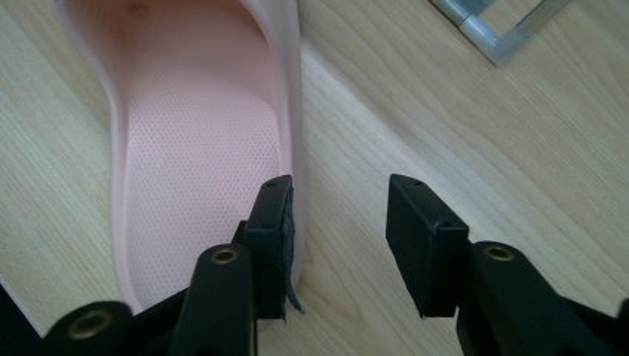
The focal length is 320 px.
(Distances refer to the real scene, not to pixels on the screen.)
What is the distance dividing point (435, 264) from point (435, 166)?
125 millimetres

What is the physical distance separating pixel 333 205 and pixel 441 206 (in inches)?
3.92

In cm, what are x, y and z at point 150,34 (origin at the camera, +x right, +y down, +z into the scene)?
(-8.6, -7.6, 16.9)

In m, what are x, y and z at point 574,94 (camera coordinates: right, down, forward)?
(0.169, -0.054, 0.207)

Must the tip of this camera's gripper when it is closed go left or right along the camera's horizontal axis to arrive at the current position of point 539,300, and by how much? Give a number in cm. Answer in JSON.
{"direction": "right", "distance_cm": 3.0}

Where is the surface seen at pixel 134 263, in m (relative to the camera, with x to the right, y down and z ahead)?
(-0.078, 0.037, 0.139)

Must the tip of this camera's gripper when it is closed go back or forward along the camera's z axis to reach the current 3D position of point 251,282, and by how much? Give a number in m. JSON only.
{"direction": "back", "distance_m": 0.051}

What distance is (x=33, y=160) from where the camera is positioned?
17.0 cm

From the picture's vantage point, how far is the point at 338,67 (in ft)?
0.645

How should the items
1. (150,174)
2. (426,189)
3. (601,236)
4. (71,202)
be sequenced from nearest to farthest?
(426,189) < (150,174) < (71,202) < (601,236)

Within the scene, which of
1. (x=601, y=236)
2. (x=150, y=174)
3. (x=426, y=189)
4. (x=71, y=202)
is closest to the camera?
(x=426, y=189)

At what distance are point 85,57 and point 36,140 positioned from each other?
0.251 feet

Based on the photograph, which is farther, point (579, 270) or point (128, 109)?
point (579, 270)

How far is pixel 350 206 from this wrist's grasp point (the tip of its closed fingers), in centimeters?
6.8

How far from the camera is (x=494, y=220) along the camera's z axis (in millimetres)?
184

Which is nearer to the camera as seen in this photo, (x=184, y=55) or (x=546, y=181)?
(x=184, y=55)

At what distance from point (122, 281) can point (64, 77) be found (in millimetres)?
124

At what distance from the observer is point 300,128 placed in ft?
0.559

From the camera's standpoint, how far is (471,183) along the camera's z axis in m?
0.188

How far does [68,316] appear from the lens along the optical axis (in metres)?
0.055

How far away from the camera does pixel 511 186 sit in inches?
7.46

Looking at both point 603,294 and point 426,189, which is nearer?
point 426,189

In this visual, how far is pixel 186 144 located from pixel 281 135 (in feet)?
0.147

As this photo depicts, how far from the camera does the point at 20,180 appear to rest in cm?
16.7

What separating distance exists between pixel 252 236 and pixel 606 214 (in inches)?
8.73

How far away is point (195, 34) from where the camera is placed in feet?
0.567

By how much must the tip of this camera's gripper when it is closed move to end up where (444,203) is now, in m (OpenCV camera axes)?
(0.024, 0.000, -0.030)
